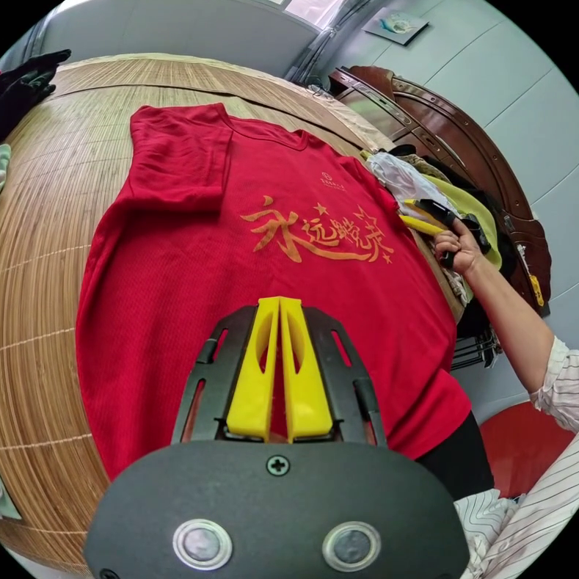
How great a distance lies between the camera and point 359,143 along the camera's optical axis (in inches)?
31.16

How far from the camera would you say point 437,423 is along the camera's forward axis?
23.1 centimetres

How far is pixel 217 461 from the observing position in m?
0.042

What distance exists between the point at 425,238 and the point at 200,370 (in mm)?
704

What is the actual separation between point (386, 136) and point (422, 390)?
150.0cm

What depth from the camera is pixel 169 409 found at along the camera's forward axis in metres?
0.103

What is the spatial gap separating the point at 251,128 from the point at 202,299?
37.4cm

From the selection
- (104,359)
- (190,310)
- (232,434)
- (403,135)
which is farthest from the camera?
(403,135)

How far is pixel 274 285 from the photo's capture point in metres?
0.193

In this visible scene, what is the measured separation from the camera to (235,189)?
0.230 meters

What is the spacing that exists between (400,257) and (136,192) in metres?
0.421

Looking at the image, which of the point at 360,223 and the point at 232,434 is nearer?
the point at 232,434

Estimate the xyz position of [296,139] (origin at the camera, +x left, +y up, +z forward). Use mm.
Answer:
(-21, 345, 410)

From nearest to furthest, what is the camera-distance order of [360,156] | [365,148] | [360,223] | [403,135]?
[360,223], [360,156], [365,148], [403,135]

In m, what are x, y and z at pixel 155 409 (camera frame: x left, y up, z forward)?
(0.082, -0.073, 0.097)

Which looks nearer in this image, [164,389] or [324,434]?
[324,434]

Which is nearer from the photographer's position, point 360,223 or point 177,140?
point 177,140

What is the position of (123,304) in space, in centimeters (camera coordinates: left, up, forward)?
(11.4, -0.9, 11.5)

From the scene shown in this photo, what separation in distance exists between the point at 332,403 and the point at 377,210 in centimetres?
47.1

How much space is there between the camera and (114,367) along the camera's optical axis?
95 mm

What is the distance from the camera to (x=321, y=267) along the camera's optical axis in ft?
0.780

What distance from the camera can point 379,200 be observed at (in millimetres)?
472

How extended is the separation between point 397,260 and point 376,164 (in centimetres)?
41.1
